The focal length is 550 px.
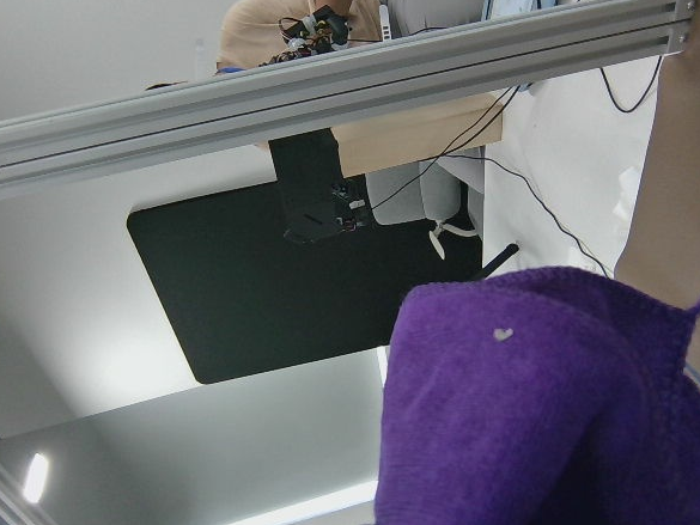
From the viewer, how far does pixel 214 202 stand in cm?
262.4

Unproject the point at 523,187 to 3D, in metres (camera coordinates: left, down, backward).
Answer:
(-0.403, -0.175, -1.283)

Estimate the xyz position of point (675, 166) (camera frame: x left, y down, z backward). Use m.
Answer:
(-0.373, -0.110, -0.631)

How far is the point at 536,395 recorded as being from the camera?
0.11m

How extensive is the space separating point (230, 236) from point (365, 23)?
1436mm

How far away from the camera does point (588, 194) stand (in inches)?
40.28

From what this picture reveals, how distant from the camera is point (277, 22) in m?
1.70

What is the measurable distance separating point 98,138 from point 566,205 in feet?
2.97

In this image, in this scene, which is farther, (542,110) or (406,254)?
(406,254)

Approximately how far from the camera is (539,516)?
131 millimetres

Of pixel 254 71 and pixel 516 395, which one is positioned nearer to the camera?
pixel 516 395

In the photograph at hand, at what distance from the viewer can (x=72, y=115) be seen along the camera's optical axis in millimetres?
475

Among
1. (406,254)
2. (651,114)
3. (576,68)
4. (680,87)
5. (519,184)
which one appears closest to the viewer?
(576,68)

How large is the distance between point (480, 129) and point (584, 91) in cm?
36.3

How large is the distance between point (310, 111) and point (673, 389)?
43.5cm

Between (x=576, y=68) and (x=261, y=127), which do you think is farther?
(x=576, y=68)

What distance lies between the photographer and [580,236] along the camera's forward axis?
3.557ft

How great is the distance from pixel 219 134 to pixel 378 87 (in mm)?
155

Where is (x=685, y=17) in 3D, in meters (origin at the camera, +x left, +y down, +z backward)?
(-0.334, -0.245, -0.547)

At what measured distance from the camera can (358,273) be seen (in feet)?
9.70

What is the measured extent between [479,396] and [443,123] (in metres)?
1.23

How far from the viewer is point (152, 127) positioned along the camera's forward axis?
0.49 metres

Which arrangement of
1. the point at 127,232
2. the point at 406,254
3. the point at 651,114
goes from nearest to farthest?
the point at 651,114
the point at 127,232
the point at 406,254
